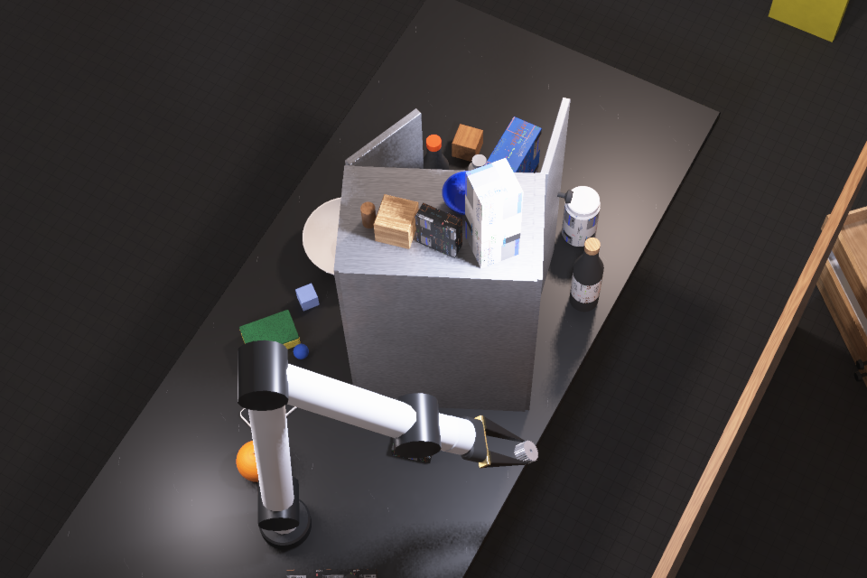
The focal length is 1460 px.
**Question:** How far apart are the surface at 310,287 and the box near 493,212 in real space, point to point (m)? Round it. Digits only.
**Answer:** 0.8

**Question:** What's the distance from my viewpoint to the bottle near 587,277 (m)? Round it. Digits only.
**Answer:** 2.9

**Question:** Guess how far the cube near 307,297 is from the lens. (Unit: m) Round it. Digits only.
**Answer:** 3.0

**Question:** Tell me how far into the scene the surface at 296,499 sits, measured from the camera. (Unit: m) Round it. Digits only.
**Answer:** 2.7

**Question:** Guess how far the surface at 310,287 is from the lens. (Unit: m) Round it. Digits only.
**Answer:** 3.0

